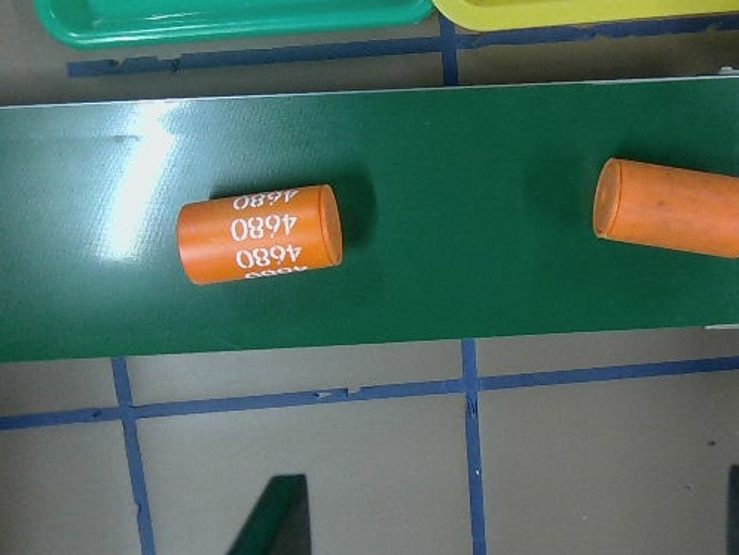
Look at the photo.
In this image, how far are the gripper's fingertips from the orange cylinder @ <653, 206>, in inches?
10.0
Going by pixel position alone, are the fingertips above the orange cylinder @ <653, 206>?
no
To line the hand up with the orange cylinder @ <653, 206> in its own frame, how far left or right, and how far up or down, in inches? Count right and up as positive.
(3.7, 2.0)
